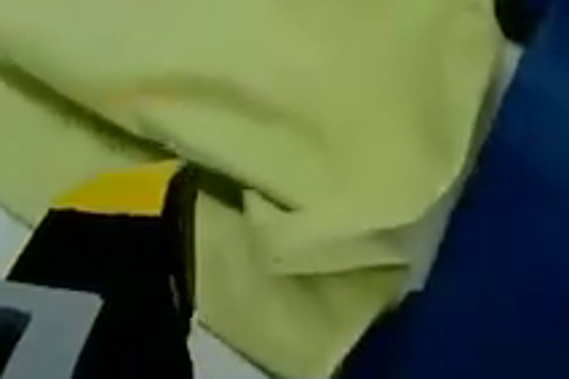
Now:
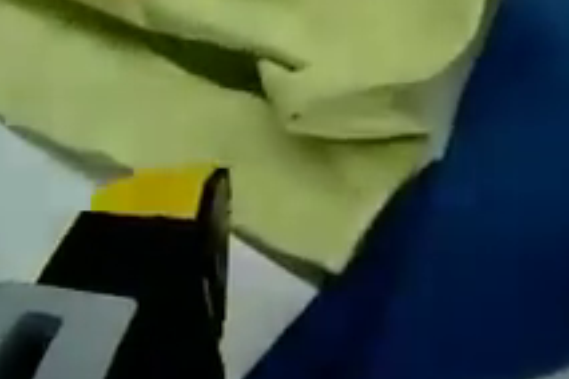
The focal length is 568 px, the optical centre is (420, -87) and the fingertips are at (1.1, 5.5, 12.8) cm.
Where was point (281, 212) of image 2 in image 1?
[266, 332]
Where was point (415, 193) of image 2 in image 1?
[395, 318]
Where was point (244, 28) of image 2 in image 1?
[235, 153]
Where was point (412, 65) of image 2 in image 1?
[396, 207]
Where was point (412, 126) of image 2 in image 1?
[395, 257]
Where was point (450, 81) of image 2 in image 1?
[434, 214]
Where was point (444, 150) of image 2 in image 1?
[426, 278]
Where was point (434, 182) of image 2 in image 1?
[416, 303]
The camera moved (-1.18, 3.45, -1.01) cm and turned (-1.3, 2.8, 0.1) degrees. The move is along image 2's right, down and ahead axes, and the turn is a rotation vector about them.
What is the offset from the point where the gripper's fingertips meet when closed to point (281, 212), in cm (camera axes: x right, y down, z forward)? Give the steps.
Same point in image 1: (266, 332)
Lens distortion: too large to triangulate
Depth ≈ 13.8 cm
Right of the camera ≈ -3.8 cm
Down from the camera ≈ 8.2 cm
From the fingertips = (right, down, depth) - fingertips = (-3.8, 8.2, 13.8) - (1.1, 5.5, 12.8) = (-4.9, 2.7, 1.0) cm
Between the fingers? no
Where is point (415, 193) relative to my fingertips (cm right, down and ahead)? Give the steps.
Same point in image 1: (395, 318)
Lens distortion: too large to triangulate
Depth ≈ 13.5 cm
Right of the camera ≈ -0.1 cm
Down from the camera ≈ 7.3 cm
From the fingertips = (right, down, depth) - fingertips = (-0.1, 7.3, 13.5) - (1.1, 5.5, 12.8) = (-1.2, 1.8, 0.7) cm
Between the fingers? maybe
